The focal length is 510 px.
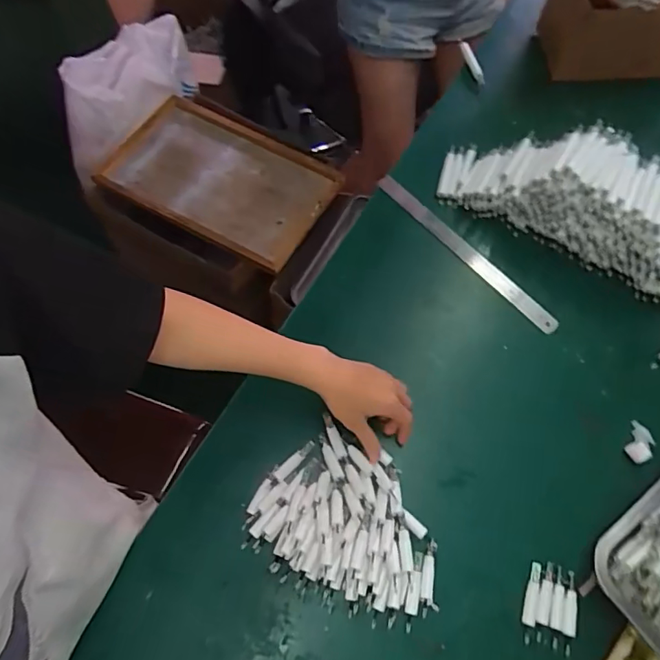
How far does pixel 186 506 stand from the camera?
57.3 centimetres

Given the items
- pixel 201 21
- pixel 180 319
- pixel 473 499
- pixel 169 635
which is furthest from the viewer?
pixel 201 21

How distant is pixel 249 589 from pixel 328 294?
14.39 inches

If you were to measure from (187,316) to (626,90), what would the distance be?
88.4cm

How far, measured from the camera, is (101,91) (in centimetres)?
118.5

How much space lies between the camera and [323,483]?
1.805 ft

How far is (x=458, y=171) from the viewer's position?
0.775 metres

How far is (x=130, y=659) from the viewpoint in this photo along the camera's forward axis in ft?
1.666

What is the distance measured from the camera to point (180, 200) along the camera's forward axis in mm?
1165

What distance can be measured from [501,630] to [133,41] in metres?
1.483

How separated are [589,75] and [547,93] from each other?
8.1cm

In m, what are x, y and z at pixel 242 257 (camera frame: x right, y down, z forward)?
(-0.189, -0.157, 1.089)

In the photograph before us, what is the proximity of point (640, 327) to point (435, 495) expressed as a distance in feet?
1.197

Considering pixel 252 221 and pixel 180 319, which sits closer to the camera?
pixel 180 319

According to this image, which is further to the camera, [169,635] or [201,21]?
[201,21]

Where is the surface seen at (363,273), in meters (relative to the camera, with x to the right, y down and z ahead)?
(0.045, -0.076, 0.683)

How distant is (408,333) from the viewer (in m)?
0.653

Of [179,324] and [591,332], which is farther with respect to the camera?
[591,332]

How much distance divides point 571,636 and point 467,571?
0.372ft

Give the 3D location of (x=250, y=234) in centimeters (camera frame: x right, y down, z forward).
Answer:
(-17.4, -20.8, 110.5)

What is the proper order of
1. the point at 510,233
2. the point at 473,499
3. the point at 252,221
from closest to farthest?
the point at 473,499 < the point at 510,233 < the point at 252,221

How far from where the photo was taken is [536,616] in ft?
1.710

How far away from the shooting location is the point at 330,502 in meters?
0.556
